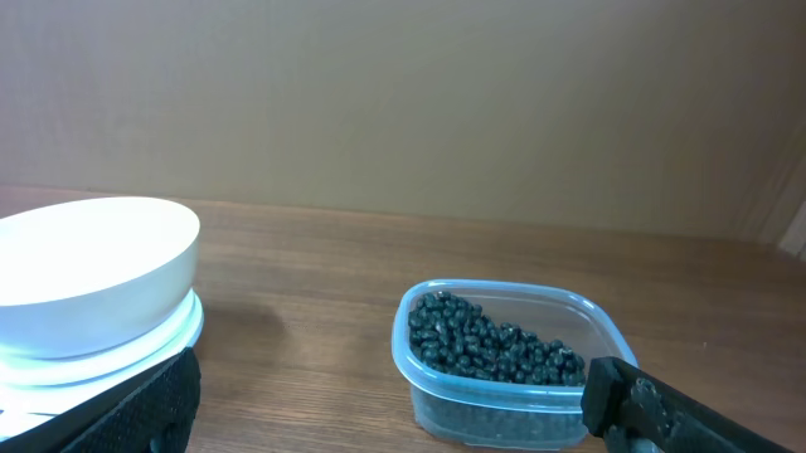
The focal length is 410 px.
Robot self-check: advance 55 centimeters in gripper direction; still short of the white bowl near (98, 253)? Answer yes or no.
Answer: no
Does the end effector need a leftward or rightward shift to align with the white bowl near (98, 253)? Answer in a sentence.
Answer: To line up with the white bowl near (98, 253), the gripper must shift left.
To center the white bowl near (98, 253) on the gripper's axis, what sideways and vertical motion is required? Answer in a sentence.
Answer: Aligning the claw with the white bowl near (98, 253) in the gripper frame takes 27.7 centimeters left and 10.6 centimeters down.
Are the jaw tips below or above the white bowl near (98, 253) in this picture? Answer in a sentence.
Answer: In the picture, the jaw tips are below the white bowl near (98, 253).
